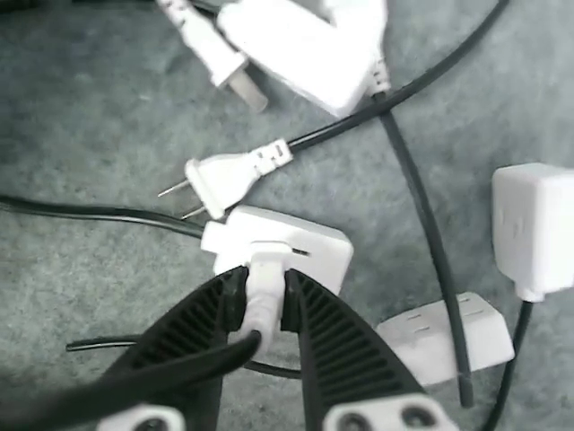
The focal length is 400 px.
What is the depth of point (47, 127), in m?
0.159
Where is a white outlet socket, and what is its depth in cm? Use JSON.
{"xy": [295, 248], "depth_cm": 15.9}
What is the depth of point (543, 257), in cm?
15.5
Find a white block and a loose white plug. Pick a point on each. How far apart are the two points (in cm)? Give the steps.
White block: at (534, 224), depth ≈ 15.4 cm
Loose white plug: at (224, 179), depth ≈ 15.8 cm
Gap across the image ≈ 12.0 cm
Depth gap = 15.8 - 15.4 = 0.4 cm
Total distance = sqrt(gap across the image^2 + depth gap^2) = sqrt(12.0^2 + 0.4^2) = 12.0 cm
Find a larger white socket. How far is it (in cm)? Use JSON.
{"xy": [308, 40], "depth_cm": 13.2}
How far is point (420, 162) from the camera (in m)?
0.171
